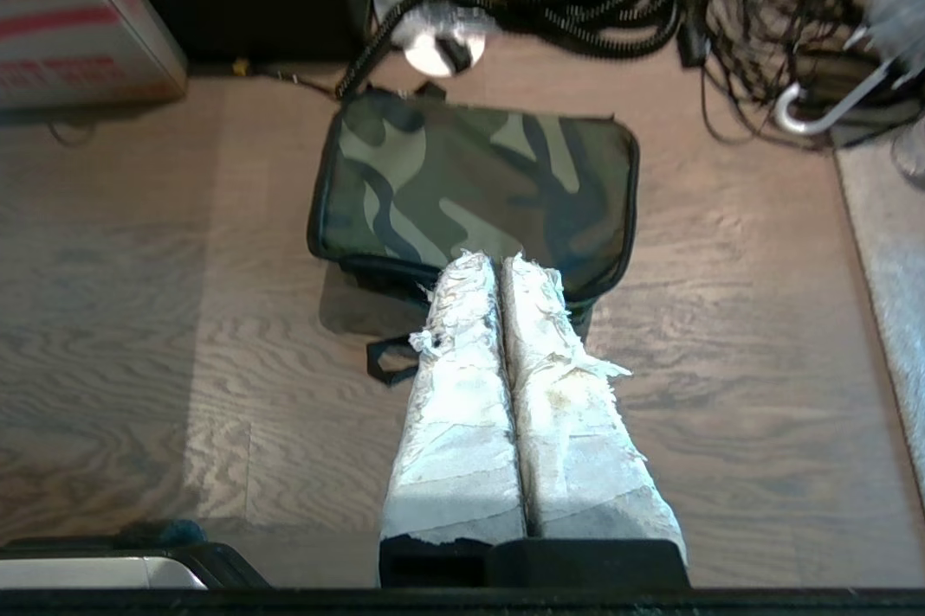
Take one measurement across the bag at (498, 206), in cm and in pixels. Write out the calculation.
Physical size: about 30.9 cm
Edge pixels: (320, 172), (633, 233)
Size in the image = sqrt((633 - 320)^2 + (233 - 172)^2) = 319 px
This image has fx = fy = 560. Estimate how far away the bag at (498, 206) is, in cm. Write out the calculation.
Depth = focal length * physical size / size in the image = 560 * 30.9 / 319 = 54.2 cm
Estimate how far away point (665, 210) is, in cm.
71.2
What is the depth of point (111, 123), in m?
0.790
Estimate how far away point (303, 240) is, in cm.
72.8
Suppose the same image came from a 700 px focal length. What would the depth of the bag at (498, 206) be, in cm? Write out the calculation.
Depth = focal length * physical size / size in the image = 700 * 30.9 / 319 = 67.8 cm
